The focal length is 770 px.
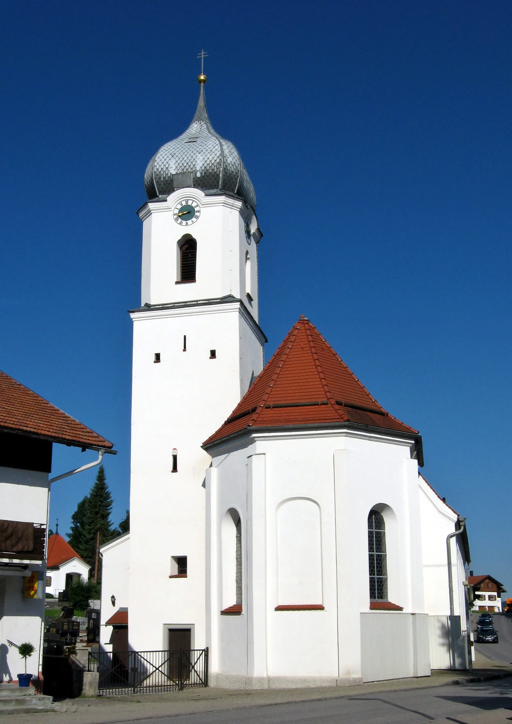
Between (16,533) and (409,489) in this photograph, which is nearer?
(16,533)

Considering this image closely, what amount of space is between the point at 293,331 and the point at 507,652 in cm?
2934

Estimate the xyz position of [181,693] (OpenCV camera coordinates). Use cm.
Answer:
(-187, 827, 1931)

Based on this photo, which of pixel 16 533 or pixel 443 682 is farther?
pixel 443 682

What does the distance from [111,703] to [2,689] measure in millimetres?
3060

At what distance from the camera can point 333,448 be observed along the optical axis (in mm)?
20391

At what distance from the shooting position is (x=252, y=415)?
2130cm

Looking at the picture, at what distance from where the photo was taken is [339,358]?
948 inches

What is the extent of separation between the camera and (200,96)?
1225 inches

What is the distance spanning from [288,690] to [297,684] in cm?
34

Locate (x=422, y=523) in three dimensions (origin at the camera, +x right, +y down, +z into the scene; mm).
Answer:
(5145, 4999, 24000)

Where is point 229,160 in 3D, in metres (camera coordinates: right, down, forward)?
(-0.96, -7.36, 28.30)

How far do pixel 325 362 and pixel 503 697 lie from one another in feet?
33.5

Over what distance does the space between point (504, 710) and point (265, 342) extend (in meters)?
18.5

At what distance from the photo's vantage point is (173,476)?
25.0m

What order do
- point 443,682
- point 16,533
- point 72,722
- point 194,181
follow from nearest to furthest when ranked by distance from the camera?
point 72,722 → point 16,533 → point 443,682 → point 194,181

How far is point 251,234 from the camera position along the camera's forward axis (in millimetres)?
29625

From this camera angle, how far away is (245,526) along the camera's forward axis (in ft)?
67.9

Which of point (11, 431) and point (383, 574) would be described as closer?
point (11, 431)

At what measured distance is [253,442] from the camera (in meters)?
21.0

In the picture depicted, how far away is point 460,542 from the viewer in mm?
30719

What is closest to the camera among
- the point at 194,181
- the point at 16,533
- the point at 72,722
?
the point at 72,722

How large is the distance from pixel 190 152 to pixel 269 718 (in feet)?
67.7
